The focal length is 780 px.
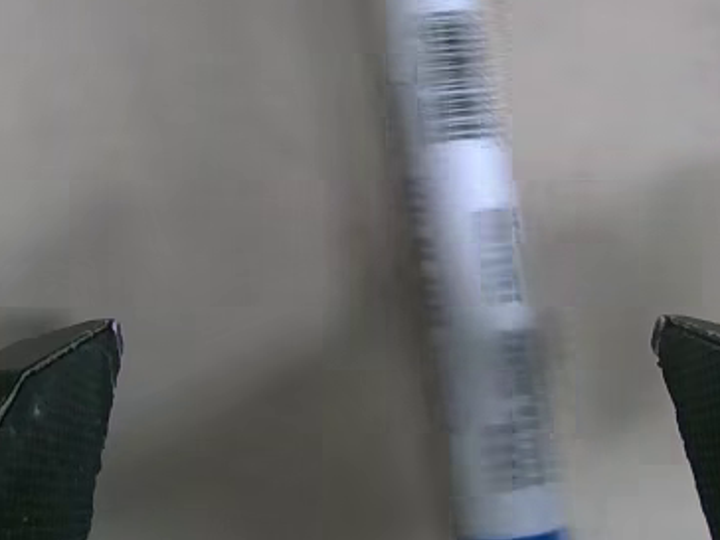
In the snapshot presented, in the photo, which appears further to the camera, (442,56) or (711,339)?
(442,56)

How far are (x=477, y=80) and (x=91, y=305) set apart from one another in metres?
0.065

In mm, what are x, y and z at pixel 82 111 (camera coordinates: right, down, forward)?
(-42, -24, 116)

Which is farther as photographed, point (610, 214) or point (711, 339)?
point (610, 214)

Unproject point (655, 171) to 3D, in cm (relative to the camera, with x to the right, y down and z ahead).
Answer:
(4.6, -1.5, 12.3)

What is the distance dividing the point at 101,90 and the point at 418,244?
0.175ft

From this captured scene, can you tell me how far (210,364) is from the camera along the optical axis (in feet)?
0.367

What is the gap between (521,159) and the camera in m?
0.121

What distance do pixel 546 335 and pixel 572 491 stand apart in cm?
2.3

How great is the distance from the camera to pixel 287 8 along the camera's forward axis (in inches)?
4.81

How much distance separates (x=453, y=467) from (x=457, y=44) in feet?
0.204

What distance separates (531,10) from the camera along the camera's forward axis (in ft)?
0.408

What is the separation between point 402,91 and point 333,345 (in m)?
0.039

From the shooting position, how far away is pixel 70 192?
11.4 centimetres

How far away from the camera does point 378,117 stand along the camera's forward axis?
0.122 meters

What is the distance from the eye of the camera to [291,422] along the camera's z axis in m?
0.113

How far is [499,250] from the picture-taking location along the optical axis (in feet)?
0.369

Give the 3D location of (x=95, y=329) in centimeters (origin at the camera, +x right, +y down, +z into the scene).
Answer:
(-3.1, 0.7, 9.1)

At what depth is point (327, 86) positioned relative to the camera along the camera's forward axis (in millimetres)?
121

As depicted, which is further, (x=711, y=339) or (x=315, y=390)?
(x=315, y=390)
